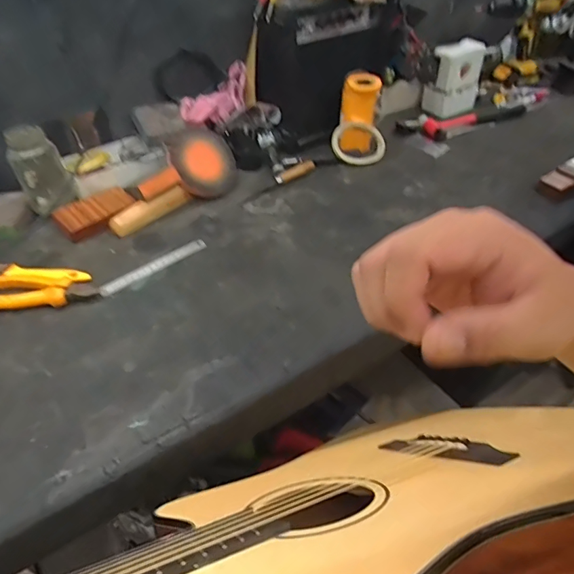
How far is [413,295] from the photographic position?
0.22 meters

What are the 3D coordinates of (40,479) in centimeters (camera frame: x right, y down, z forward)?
(-23.9, 18.6, 43.6)

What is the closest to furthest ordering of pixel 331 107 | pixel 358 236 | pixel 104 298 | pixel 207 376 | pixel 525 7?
pixel 207 376
pixel 104 298
pixel 358 236
pixel 331 107
pixel 525 7

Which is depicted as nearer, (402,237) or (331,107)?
(402,237)

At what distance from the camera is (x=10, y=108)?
0.72m

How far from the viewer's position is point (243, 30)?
2.795 feet

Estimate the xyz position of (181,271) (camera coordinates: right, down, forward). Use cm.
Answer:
(-15.2, -2.2, 65.2)

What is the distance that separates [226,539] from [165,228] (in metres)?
0.52

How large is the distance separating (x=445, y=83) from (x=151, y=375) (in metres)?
0.89

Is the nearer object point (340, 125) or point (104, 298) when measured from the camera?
point (104, 298)

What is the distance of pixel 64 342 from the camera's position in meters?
0.56

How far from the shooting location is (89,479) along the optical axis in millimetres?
435

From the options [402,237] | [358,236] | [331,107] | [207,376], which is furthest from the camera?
[331,107]

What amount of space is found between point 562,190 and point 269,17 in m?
0.57

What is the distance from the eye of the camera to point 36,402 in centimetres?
49.6

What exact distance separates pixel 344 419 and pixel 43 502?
2.665 feet

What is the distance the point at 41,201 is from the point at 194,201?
24.3 centimetres

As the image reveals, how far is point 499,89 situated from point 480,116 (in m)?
0.13

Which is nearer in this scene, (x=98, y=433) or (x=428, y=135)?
(x=98, y=433)

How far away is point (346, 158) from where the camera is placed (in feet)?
2.87

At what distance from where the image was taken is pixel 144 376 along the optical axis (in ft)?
1.71

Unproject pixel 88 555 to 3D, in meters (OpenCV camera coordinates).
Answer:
(-0.425, 0.575, 0.966)

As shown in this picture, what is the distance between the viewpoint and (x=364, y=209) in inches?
30.70
